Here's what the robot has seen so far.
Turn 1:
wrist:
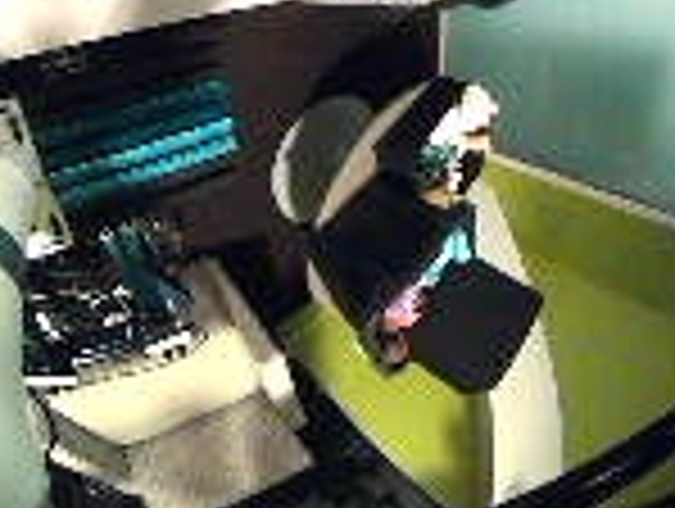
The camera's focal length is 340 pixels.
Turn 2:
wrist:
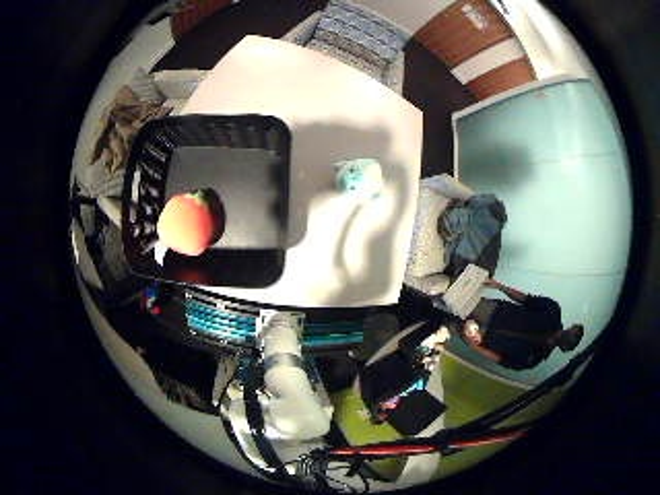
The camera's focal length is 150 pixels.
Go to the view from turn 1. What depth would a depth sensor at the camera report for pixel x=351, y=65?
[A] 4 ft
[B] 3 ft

A

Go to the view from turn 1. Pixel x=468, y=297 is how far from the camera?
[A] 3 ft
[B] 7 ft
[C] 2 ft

A

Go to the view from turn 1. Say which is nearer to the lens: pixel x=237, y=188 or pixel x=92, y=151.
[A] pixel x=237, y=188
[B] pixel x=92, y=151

B

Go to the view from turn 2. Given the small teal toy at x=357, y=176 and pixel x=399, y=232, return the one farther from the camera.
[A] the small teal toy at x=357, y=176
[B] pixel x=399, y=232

B

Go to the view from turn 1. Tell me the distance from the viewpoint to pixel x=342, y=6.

4 ft

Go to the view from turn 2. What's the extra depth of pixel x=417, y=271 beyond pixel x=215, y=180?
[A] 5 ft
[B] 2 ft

B

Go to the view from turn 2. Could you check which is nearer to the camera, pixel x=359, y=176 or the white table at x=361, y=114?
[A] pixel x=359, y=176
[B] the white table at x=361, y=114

A

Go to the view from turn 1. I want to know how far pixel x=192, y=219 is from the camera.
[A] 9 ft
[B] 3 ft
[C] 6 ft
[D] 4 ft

D

